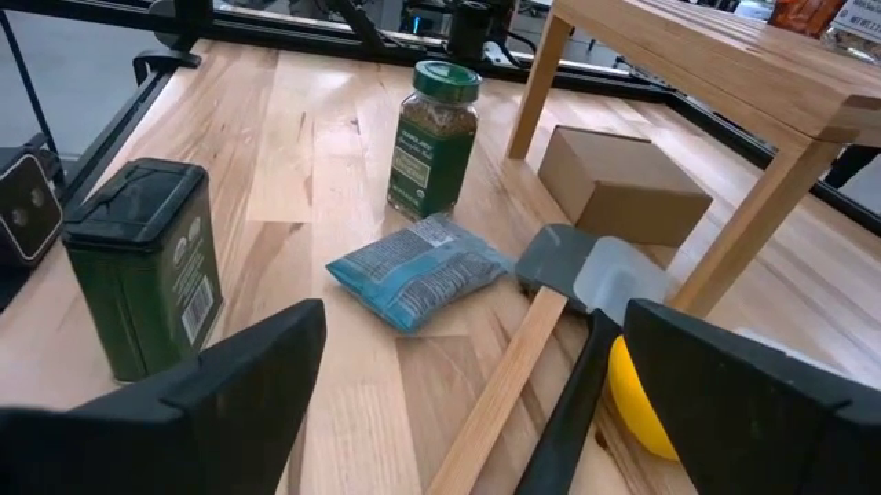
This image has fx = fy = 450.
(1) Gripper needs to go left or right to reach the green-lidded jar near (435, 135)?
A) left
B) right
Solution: A) left
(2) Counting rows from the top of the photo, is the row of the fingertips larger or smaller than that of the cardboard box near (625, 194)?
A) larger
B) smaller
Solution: A) larger
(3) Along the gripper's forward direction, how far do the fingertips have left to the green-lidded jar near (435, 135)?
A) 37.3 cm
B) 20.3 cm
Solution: B) 20.3 cm
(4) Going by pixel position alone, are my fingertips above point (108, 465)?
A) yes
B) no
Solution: A) yes
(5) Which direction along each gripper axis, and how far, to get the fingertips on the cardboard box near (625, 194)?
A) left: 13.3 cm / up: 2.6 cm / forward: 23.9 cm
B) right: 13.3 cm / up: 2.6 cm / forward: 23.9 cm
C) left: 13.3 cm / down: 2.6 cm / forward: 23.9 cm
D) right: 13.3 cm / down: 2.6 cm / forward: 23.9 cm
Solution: D) right: 13.3 cm / down: 2.6 cm / forward: 23.9 cm
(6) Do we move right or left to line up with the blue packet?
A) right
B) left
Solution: B) left
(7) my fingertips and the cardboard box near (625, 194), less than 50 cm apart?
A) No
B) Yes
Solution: B) Yes
